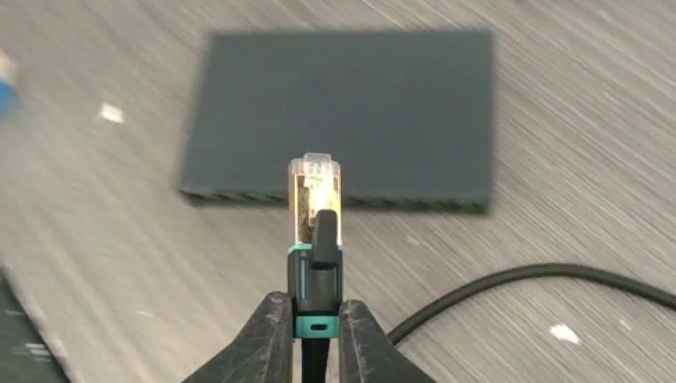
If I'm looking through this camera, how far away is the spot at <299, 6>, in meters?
about 0.379 m
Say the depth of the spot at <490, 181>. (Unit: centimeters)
about 28.3 cm
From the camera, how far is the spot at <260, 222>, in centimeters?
about 31.6 cm
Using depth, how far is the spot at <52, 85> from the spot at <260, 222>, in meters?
about 0.173 m
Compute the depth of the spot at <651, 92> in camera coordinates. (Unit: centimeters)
about 32.0 cm
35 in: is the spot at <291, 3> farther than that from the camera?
no
